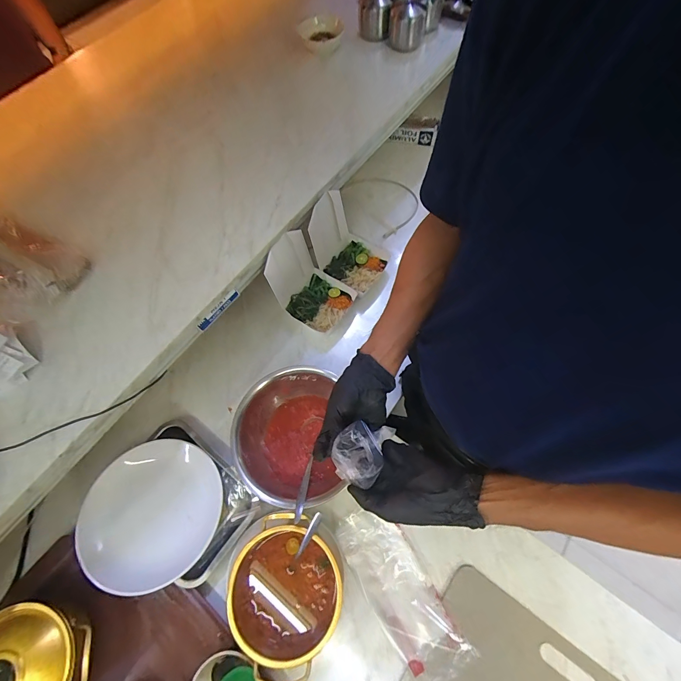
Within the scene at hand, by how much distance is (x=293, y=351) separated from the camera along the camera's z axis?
0.739 metres

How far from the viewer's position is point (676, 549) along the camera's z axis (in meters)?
0.287

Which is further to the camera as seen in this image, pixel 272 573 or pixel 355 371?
pixel 272 573

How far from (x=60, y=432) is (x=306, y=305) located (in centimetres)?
47.1

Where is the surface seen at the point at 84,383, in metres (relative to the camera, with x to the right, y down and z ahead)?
(-0.397, 0.066, 0.515)

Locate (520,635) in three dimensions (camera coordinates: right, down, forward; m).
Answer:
(0.285, 0.468, 0.528)

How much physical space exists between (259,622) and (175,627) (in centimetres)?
15.6

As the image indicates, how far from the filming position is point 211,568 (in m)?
0.560

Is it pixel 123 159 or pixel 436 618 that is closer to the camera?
pixel 436 618

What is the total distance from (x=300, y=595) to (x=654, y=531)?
49.2cm

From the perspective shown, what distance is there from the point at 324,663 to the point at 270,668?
0.107 m

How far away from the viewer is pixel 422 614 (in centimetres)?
54.9

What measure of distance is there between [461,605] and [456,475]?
12.86 inches

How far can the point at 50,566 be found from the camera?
583 millimetres

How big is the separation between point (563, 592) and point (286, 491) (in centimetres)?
49.1

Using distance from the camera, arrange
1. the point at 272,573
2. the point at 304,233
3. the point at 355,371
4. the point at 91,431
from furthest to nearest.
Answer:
the point at 304,233
the point at 272,573
the point at 91,431
the point at 355,371

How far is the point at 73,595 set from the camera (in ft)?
1.860

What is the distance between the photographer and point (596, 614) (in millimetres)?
539

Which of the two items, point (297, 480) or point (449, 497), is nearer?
point (449, 497)

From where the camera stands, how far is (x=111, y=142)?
902 millimetres

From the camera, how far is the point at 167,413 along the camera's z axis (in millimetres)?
679

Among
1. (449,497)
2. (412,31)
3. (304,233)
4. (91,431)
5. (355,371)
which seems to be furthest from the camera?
(412,31)

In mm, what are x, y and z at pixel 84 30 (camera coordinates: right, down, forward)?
(-1158, -1402, 1507)
